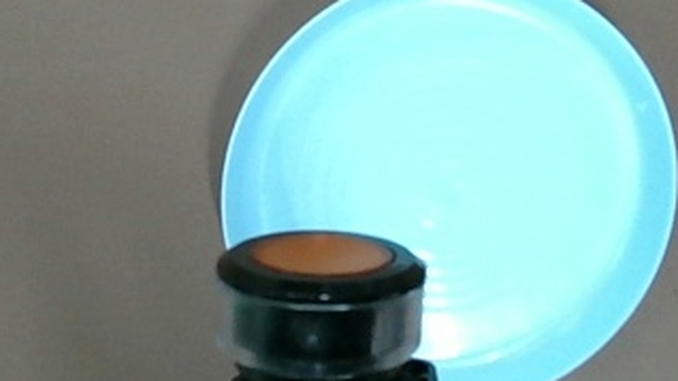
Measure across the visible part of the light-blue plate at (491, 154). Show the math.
Physical span ≈ 18.3 cm
Opposite edges: (287, 41), (648, 292)
Apparent span = √((648 - 287)² + (292 - 41)²) = 440 px
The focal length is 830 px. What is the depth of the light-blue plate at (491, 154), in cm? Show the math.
Distance = focal length × physical span / apparent span = 830 × 18.3 / 440 = 34.5 cm
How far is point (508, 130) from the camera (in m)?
0.340
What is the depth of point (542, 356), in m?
0.357
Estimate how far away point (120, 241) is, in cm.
33.8
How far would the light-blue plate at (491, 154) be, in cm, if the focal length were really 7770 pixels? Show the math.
Distance = focal length × physical span / apparent span = 7770 × 18.3 / 440 = 323.2 cm
